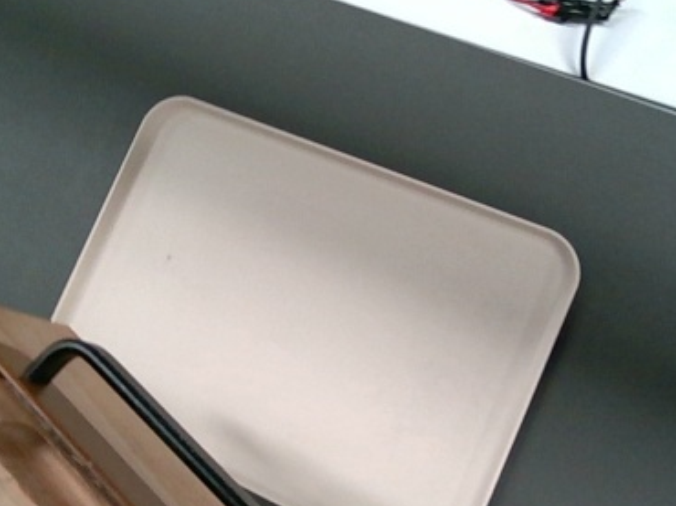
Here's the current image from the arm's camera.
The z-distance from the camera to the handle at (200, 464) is 27 centimeters.
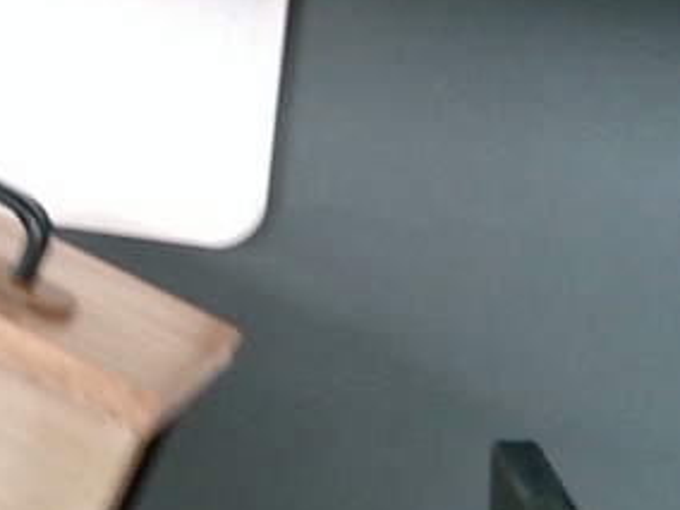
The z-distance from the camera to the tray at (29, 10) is 61 centimeters.
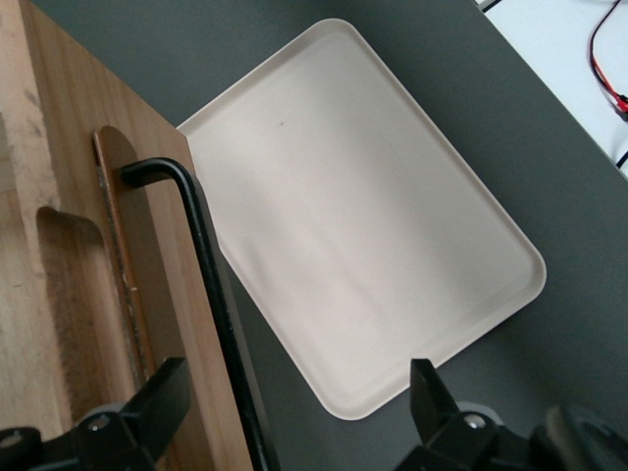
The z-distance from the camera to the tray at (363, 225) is 42 centimeters.
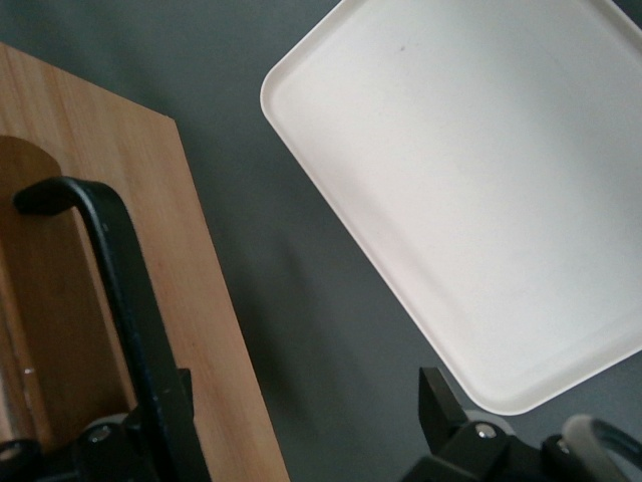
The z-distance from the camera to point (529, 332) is 33 centimeters.
